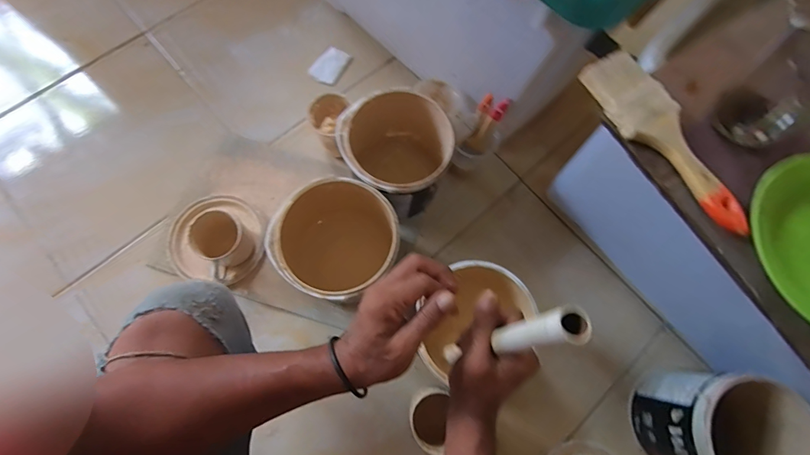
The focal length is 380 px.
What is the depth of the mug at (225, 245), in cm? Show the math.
Edge pixels: (199, 214), (241, 265)
Real size across the line of sight ~ 11.7 cm
Size in pixels = sqrt((241 - 199)**2 + (265 - 214)**2) = 66 px
Depth = focal length * real size / size in pixels = 380 * 11.7 / 66 = 67.4 cm
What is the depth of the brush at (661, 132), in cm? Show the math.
Edge pixels: (604, 57), (741, 235)
Real size across the line of sight ~ 21.8 cm
Size in pixels = sqrt((741 - 604)**2 + (235 - 57)**2) = 225 px
Depth = focal length * real size / size in pixels = 380 * 21.8 / 225 = 36.8 cm
